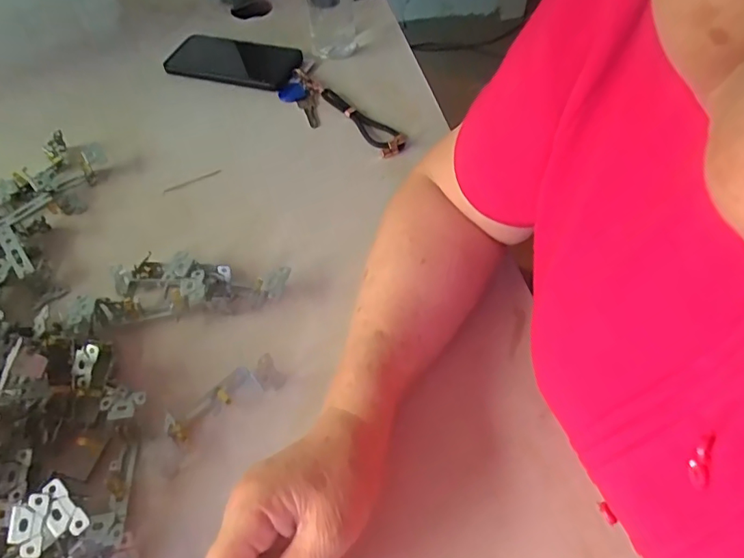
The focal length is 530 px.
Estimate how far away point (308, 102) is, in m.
0.60
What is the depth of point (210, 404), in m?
0.39
